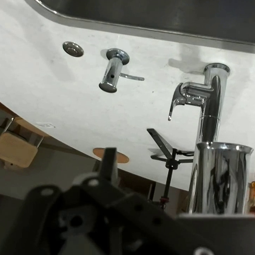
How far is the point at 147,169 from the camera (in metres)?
1.43

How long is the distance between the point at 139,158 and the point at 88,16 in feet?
2.79

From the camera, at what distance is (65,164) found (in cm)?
521.9

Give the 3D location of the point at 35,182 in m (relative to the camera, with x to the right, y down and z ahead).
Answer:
(-1.779, 1.059, 5.101)

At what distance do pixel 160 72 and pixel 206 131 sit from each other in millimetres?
183

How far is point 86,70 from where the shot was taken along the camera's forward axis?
63.5cm

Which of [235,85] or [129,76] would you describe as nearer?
[235,85]

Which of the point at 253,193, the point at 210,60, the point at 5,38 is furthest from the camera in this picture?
the point at 253,193

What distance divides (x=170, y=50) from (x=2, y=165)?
17.271ft

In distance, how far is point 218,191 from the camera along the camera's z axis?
0.663 feet

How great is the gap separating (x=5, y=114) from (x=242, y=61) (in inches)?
155.68

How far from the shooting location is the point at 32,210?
0.10 metres

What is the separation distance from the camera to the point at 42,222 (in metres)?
0.09

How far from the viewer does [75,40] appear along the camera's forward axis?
53.9 centimetres

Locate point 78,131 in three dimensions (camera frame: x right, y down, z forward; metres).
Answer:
(-0.206, 0.019, 1.108)

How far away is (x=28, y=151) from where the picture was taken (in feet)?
9.82

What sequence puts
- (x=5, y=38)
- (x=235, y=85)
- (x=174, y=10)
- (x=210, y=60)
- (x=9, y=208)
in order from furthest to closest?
(x=9, y=208) > (x=5, y=38) > (x=235, y=85) > (x=210, y=60) > (x=174, y=10)

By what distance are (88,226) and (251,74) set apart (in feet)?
1.58

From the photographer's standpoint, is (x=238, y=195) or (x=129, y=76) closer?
(x=238, y=195)

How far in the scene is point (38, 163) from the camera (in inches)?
205.30

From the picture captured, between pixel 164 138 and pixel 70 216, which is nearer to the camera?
pixel 70 216

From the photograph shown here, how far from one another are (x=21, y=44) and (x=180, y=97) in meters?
0.39

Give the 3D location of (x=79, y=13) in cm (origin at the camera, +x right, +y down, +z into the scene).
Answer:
(-9.1, -21.8, 50.3)
